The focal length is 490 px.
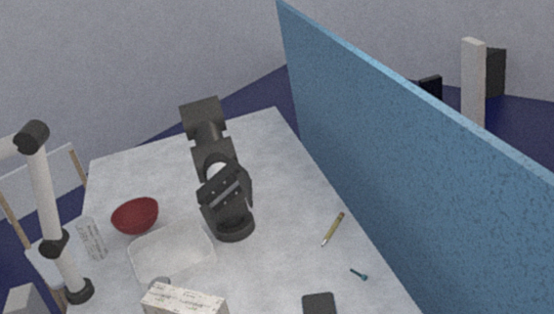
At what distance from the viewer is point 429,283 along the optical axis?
1.232 metres

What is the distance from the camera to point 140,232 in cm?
145.5

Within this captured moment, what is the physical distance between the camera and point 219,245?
1.382m

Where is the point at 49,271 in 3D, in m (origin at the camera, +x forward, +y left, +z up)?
(2.114, 1.022, -0.516)

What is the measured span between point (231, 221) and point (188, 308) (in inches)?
19.18

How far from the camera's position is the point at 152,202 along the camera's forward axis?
154.3 cm

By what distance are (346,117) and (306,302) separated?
1.908 ft

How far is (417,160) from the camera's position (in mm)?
1085

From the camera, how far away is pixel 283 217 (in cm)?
143.9

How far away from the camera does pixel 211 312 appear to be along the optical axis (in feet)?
2.878

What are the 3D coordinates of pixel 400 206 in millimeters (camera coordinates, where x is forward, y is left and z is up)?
(1270, -307, -126)

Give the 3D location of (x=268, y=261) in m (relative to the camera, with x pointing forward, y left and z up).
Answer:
(1.291, 0.025, -0.275)

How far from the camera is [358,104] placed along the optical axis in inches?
52.96

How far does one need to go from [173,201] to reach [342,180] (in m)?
0.589

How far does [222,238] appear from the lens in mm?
1374
